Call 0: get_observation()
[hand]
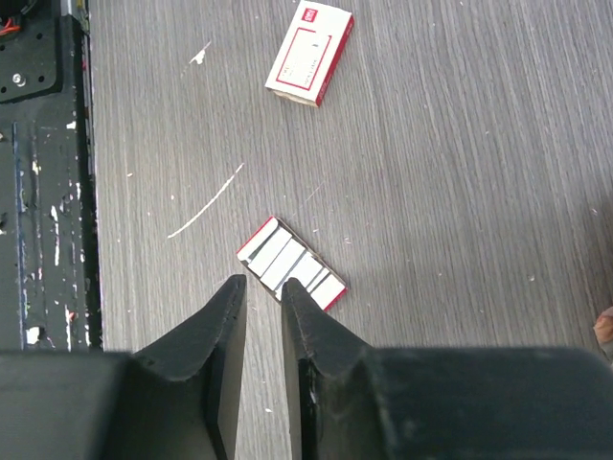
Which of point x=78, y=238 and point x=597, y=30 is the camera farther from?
point x=78, y=238
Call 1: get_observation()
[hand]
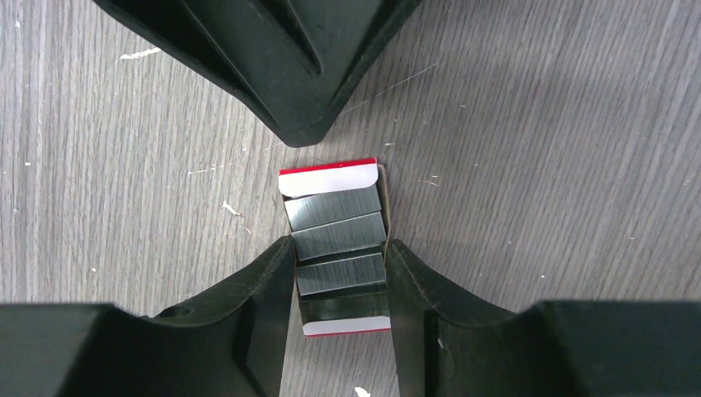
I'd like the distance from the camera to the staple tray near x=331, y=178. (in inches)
5.3 inches
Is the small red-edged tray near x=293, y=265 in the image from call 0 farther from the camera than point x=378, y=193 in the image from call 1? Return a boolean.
true
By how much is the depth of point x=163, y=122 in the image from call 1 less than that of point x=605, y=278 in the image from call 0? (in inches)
4.4 inches
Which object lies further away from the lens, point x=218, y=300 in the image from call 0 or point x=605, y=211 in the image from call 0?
point x=605, y=211 in the image from call 0
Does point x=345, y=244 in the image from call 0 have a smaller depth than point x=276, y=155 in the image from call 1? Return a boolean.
false
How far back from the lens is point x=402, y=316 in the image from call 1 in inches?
3.9 inches
